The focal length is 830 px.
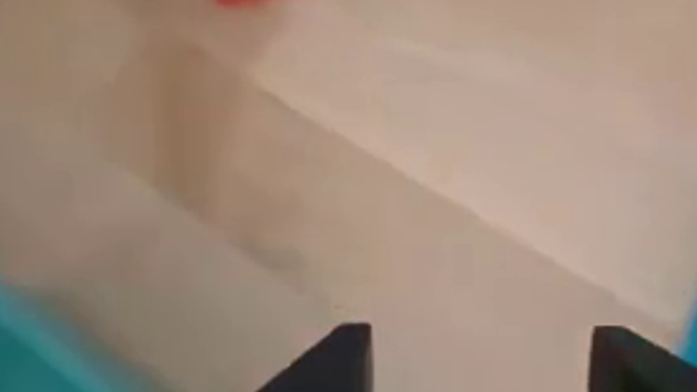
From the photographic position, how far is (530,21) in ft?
0.792

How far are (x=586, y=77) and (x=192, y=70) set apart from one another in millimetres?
130

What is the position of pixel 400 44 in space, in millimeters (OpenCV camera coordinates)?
(17, -47, 255)

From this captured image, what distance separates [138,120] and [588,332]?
0.163 m

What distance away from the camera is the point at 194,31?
0.287 m

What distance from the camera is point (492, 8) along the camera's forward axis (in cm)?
24.7

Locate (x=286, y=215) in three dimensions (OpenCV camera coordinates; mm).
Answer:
(-18, 6, 251)

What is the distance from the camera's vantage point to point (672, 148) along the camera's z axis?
21.4cm

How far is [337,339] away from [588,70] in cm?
15.9

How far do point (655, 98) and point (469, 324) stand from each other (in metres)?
0.080

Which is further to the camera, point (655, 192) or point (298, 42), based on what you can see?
point (298, 42)

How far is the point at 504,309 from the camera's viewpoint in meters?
0.217

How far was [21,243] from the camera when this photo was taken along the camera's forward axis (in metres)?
0.285

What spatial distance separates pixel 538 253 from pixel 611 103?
4.7 centimetres

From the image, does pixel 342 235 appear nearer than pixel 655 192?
No

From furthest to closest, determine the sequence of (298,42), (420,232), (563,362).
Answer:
(298,42) > (420,232) > (563,362)

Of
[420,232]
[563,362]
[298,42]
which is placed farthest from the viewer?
[298,42]

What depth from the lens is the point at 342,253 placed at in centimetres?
24.0

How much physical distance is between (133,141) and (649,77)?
0.166m

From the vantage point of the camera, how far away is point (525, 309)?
215 mm

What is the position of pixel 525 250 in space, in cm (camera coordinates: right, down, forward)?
(4.8, 1.5, 22.0)

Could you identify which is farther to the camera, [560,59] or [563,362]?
[560,59]

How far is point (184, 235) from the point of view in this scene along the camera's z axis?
262 mm
